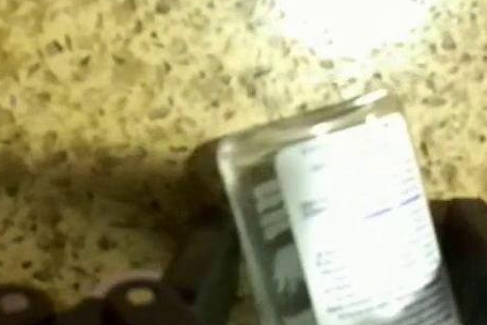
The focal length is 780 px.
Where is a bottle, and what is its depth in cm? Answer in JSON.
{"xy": [352, 297], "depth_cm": 13.8}
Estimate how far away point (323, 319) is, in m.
0.137
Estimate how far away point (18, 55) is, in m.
0.158
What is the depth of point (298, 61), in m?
0.165
